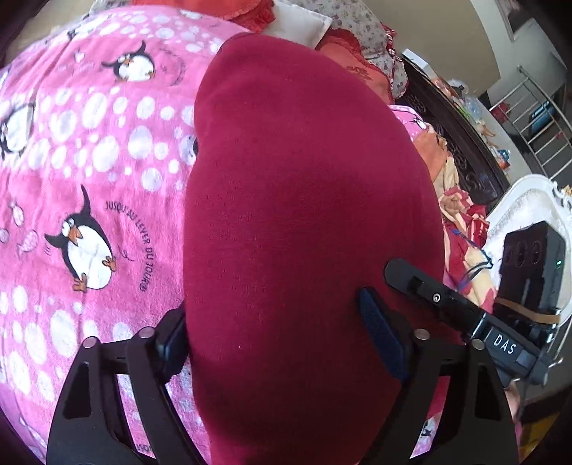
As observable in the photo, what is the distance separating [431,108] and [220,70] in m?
1.240

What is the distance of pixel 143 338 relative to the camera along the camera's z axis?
0.201ft

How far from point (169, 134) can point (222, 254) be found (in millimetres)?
98

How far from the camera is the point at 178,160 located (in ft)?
0.414

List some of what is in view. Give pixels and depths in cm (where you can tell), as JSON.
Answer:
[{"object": "white chair", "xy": [529, 207]}, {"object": "dark red fleece garment", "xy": [307, 200], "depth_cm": 10.0}, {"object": "pink penguin blanket", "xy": [89, 150]}]

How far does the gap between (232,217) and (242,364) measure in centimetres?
6.0

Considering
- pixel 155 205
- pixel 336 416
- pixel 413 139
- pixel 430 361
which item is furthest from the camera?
pixel 413 139

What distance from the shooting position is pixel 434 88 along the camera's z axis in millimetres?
788

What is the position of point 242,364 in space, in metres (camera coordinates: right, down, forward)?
(-0.016, 0.051, 0.074)

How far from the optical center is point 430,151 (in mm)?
398

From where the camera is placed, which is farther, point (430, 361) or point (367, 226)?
point (367, 226)

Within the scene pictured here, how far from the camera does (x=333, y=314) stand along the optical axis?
93mm

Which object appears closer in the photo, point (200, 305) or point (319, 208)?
point (200, 305)

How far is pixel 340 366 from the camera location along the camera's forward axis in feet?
0.284

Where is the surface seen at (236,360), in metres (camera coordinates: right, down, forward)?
(-0.018, 0.049, 0.074)

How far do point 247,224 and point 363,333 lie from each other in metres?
0.077

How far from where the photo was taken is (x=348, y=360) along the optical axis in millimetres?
89

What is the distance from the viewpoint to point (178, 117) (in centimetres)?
12.7
